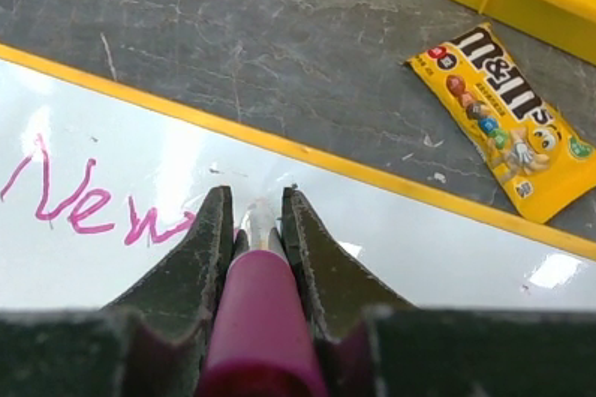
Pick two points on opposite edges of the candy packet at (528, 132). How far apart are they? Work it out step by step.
Actual span ~ 12.1 cm
Edges: (457, 37), (577, 197)
Span in pixels = sqrt((577 - 457)**2 + (197 - 37)**2) = 200 px
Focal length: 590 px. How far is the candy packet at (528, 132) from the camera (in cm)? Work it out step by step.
Distance = focal length * actual span / span in pixels = 590 * 12.1 / 200 = 35.7 cm
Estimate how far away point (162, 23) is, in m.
0.43
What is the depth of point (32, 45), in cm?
42.5
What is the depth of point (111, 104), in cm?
23.3
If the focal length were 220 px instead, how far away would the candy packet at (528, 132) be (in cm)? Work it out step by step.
Distance = focal length * actual span / span in pixels = 220 * 12.1 / 200 = 13.3 cm
